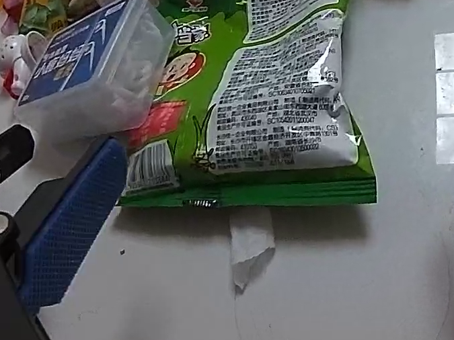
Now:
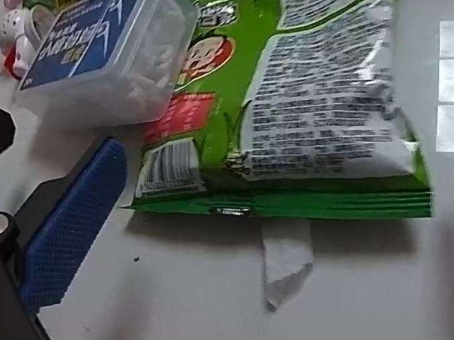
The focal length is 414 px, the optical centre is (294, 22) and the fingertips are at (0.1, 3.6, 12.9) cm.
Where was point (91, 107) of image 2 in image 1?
[80, 117]
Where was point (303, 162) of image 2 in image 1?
[259, 156]
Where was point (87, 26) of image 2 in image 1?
[75, 47]
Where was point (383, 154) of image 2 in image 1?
[328, 147]
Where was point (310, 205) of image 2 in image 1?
[269, 195]
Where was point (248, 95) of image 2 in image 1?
[213, 100]
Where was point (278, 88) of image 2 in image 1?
[239, 92]
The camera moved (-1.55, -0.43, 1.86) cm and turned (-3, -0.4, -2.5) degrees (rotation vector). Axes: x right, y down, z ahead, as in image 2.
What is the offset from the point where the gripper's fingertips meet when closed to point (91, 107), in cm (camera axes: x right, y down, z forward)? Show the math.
Same point in image 1: (80, 117)
Lens distortion: too large to triangulate
Estimated depth ≈ 15.4 cm
Right of the camera ≈ -8.4 cm
Down from the camera ≈ 3.5 cm
Offset = (right, down, depth) - fingertips = (-8.4, 3.5, 15.4) - (0.1, 3.6, 12.9) = (-8.5, -0.1, 2.5) cm
Between the fingers? no
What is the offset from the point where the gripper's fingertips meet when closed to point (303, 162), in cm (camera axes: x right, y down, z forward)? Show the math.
Same point in image 1: (259, 156)
Lens distortion: small
Without the rotation = (259, 156) rotated by (3, 0.4, 2.5) degrees = (257, 131)
Disparity in x = 257 - 303 = -46 px
Pixels from centre = 257 - 294 = -37 px
Depth = (focal length * move right - pixels from centre * move ahead) / disparity = (414 * (-1.55) - (-37) * 1.86) / (-46) = (-641.7 - (-68.82)) / (-46) = -572.88 / (-46) = 12.5 cm
Right of the camera ≈ 0.3 cm
Down from the camera ≈ 4.4 cm
Offset = (right, down, depth) - fingertips = (0.3, 4.4, 12.5) - (0.1, 3.6, 12.9) = (0.2, 0.8, -0.4) cm
Between the fingers? yes
